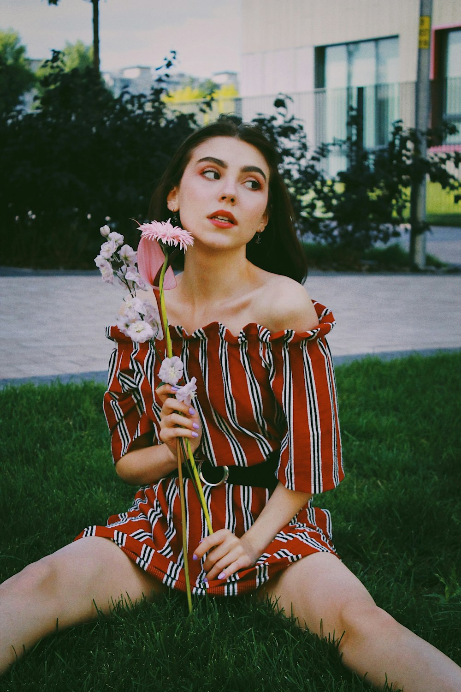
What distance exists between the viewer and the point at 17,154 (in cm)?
1069

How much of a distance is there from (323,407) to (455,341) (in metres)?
4.45

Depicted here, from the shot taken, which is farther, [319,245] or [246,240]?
[319,245]

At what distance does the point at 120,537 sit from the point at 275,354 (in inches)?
25.4

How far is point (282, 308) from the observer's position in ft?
7.28

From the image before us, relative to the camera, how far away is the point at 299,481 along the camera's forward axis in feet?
6.94

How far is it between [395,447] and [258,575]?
5.87 ft

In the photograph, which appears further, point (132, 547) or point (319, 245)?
point (319, 245)

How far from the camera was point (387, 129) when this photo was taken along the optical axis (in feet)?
48.7

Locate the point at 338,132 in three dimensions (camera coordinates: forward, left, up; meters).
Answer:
(16.08, -2.12, 4.18)

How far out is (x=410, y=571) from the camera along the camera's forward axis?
271cm

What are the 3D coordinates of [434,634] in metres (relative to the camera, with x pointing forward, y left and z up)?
(2.21, -0.55, -0.77)

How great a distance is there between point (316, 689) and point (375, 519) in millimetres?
1252

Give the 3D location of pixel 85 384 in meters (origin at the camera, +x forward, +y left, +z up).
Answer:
(4.40, 0.78, -0.21)

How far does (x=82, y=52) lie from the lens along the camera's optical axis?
221 ft

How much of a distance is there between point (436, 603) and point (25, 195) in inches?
373

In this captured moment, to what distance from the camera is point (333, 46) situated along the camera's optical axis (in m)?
23.6

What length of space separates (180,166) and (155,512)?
3.27 feet

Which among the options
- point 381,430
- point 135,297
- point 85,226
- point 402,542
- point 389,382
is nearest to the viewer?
point 135,297

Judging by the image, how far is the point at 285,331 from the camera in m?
2.12

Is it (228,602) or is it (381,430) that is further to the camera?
(381,430)

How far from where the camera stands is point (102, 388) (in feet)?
14.3

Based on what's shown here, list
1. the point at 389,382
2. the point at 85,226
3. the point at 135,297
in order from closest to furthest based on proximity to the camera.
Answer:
the point at 135,297, the point at 389,382, the point at 85,226
